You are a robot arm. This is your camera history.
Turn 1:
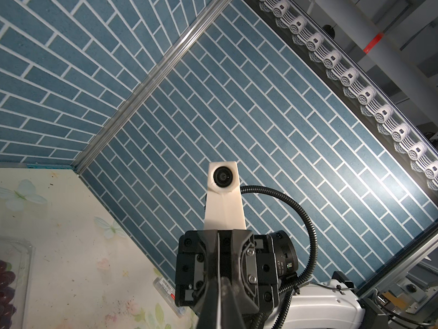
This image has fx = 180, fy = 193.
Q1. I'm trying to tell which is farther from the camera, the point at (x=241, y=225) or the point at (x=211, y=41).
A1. point at (x=211, y=41)

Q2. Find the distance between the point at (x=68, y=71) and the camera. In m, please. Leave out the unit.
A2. 0.470

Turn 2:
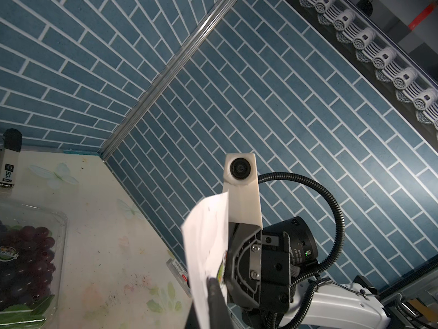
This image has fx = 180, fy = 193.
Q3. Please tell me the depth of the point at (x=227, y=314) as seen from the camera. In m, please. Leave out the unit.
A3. 0.067

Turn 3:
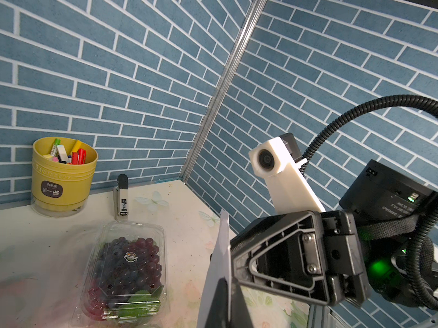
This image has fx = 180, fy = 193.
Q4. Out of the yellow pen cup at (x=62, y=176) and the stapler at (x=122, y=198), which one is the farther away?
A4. stapler

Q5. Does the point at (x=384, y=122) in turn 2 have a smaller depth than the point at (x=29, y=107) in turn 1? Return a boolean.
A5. False

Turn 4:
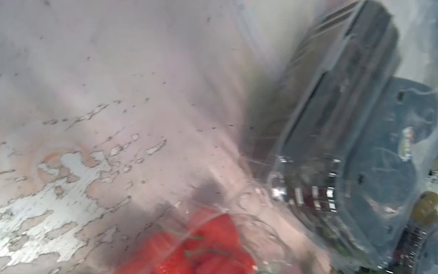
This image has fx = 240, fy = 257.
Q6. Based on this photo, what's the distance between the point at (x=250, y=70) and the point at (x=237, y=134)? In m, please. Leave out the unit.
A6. 0.052

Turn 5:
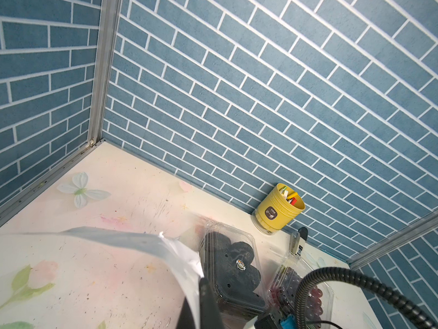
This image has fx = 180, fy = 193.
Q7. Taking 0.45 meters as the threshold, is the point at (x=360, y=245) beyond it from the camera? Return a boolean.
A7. True

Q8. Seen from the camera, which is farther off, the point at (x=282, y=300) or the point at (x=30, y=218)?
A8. point at (x=282, y=300)

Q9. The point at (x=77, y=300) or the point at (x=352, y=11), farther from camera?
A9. point at (x=352, y=11)

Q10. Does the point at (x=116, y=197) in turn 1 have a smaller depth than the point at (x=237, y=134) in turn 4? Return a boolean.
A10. False

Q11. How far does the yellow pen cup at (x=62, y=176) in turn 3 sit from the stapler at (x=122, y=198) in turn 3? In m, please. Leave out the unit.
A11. 0.162

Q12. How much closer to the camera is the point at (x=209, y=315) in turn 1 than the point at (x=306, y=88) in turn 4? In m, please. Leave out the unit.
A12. 0.105

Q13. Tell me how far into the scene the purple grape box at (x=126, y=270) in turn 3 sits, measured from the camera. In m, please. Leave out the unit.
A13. 0.358

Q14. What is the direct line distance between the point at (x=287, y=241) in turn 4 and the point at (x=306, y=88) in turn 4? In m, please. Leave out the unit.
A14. 0.169

